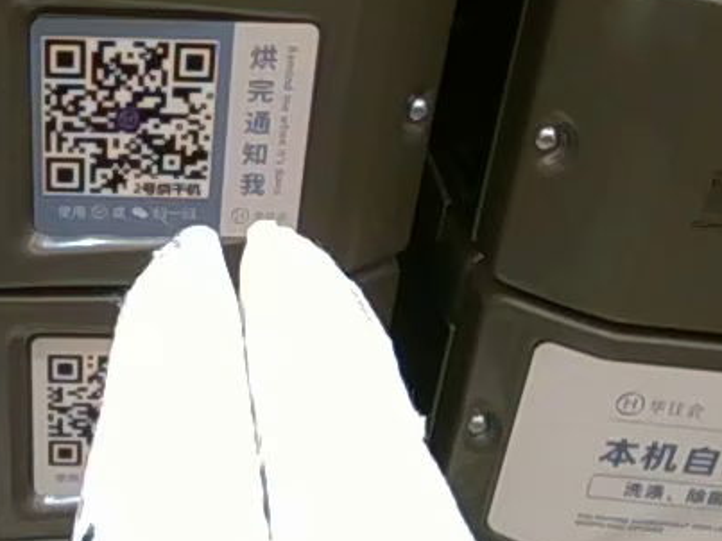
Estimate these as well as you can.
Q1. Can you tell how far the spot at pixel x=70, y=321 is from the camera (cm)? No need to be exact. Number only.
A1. 45

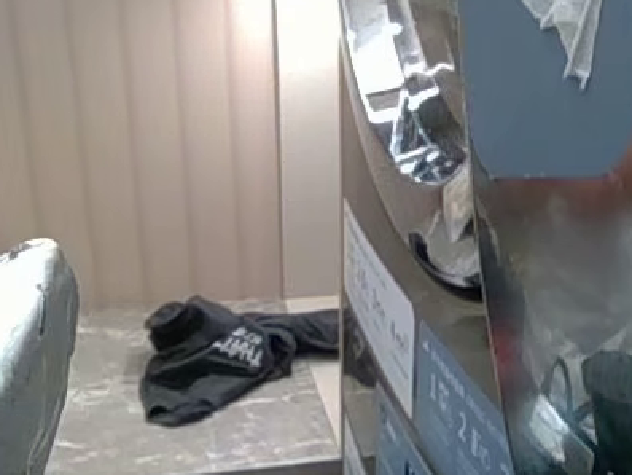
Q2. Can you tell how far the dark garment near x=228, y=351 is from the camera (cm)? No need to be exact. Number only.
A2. 135

